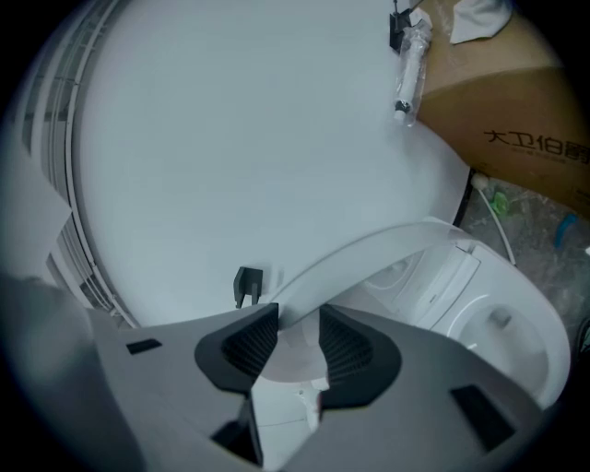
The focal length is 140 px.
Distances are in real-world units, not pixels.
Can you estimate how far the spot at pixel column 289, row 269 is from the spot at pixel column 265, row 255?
11.3 cm

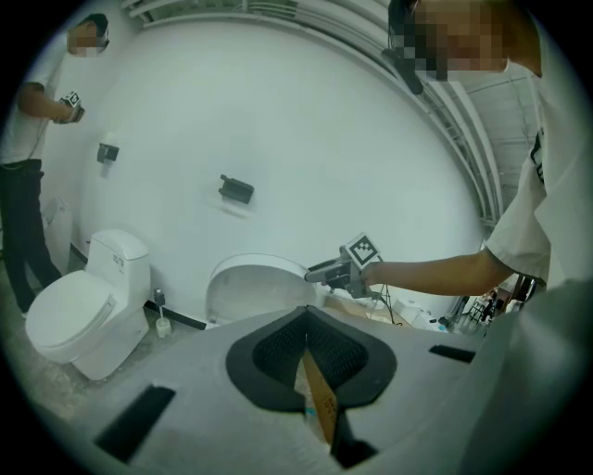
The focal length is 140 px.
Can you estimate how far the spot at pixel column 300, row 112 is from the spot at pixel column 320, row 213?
64.0 cm

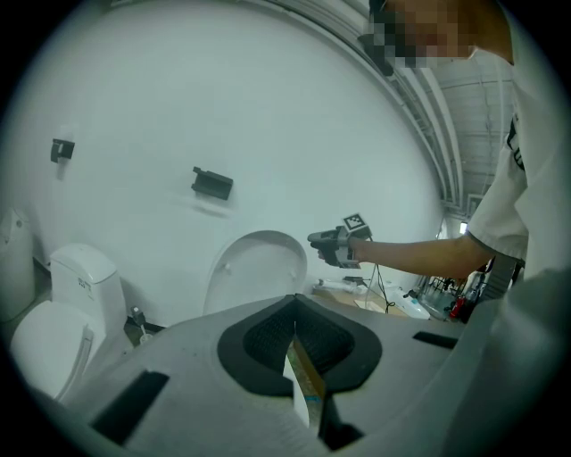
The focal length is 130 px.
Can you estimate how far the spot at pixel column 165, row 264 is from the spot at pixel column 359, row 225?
89.0 cm

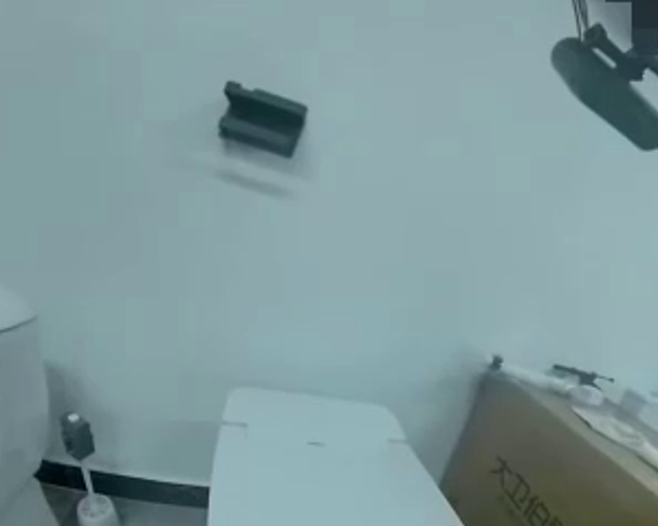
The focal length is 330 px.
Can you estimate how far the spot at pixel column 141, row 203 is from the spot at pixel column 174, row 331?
30.1 cm

